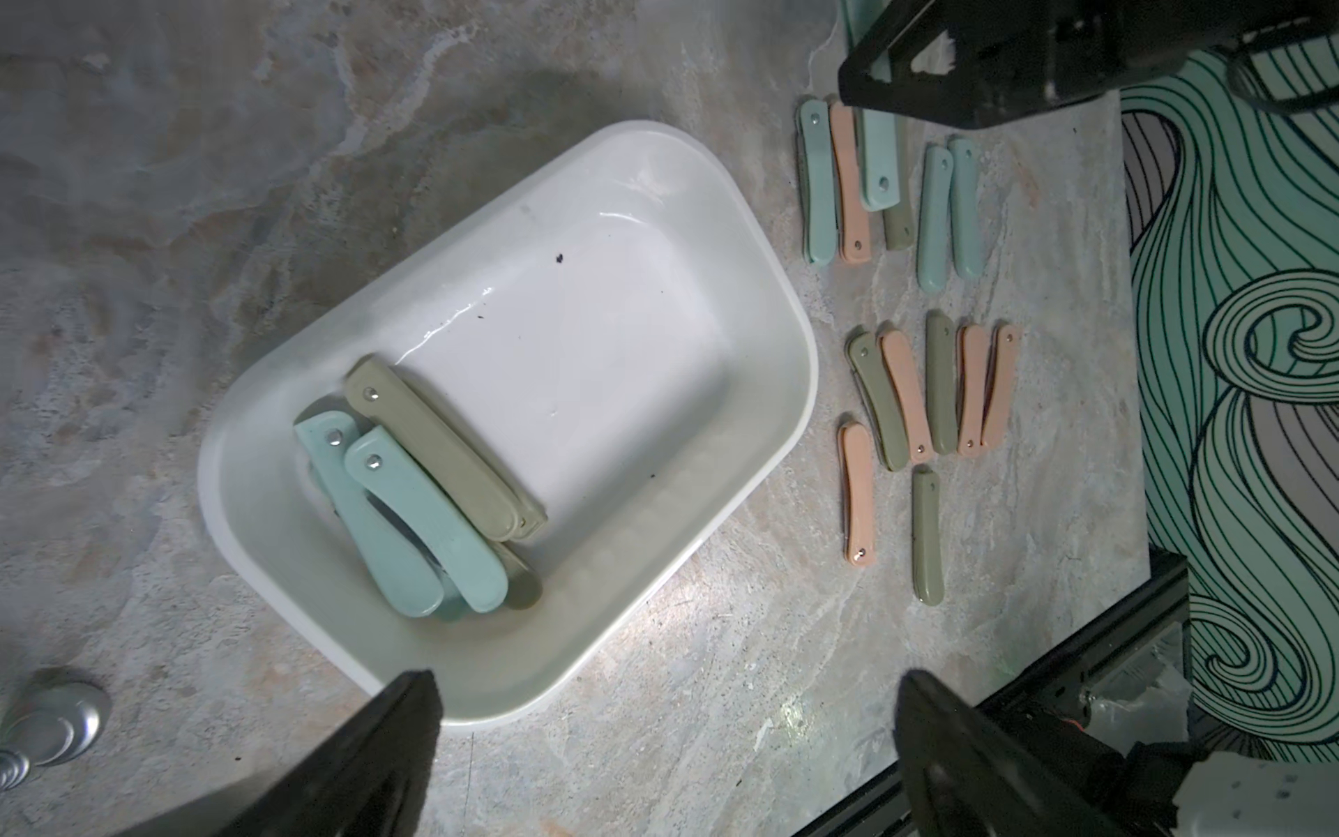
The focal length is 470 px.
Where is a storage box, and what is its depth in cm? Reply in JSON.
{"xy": [616, 325], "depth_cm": 26.6}
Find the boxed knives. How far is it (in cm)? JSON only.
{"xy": [441, 450], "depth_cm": 22.0}
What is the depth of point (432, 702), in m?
0.09
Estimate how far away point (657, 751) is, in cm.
29.4
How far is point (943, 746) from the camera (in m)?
0.08
